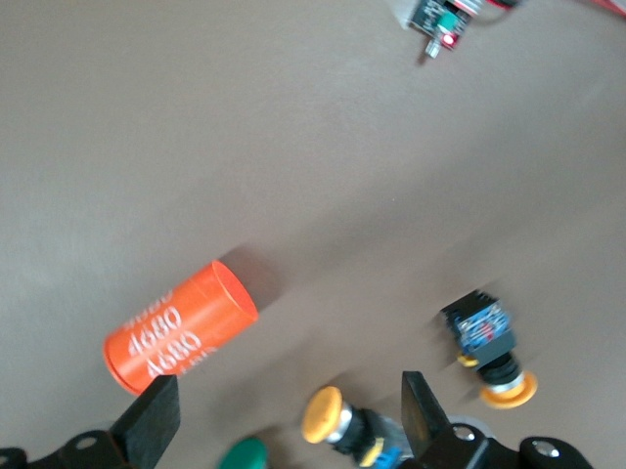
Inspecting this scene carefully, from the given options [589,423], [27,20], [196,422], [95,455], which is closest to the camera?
[95,455]

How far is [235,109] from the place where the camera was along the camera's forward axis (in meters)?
0.239

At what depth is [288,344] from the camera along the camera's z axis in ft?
0.883

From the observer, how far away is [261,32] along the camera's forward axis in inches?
9.21

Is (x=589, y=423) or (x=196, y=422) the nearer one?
(x=196, y=422)

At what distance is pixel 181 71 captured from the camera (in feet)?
0.756

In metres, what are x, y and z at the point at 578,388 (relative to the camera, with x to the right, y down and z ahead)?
(0.217, 0.124, 0.311)

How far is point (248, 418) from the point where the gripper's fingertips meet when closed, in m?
0.135

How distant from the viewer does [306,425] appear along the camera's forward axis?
26.2cm

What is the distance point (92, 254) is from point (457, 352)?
26.7 centimetres

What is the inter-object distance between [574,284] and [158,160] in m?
0.318

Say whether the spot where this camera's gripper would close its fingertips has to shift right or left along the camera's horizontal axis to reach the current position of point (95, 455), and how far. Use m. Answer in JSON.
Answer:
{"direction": "left", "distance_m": 0.047}

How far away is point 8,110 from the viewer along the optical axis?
220 mm

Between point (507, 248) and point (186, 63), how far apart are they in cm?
25.5

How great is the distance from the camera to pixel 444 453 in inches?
3.75

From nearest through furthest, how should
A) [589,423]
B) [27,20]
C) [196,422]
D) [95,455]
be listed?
1. [95,455]
2. [27,20]
3. [196,422]
4. [589,423]

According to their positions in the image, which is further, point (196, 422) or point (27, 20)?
point (196, 422)

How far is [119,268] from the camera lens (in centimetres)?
24.4

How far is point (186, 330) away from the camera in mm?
218

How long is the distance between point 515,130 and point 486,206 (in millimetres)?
57

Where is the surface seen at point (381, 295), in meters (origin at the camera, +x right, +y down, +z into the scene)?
(0.047, 0.041, 0.273)

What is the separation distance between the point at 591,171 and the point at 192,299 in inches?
11.71

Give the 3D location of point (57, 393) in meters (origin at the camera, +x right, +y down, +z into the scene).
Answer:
(-0.172, 0.103, 0.250)

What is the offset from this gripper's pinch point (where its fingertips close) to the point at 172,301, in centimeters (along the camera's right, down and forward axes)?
(-7.4, -2.5, 5.7)

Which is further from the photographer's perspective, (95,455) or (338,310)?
(338,310)

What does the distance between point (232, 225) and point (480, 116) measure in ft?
0.613

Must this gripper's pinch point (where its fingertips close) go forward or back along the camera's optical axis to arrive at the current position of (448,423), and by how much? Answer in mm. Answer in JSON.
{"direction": "back", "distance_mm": 50}
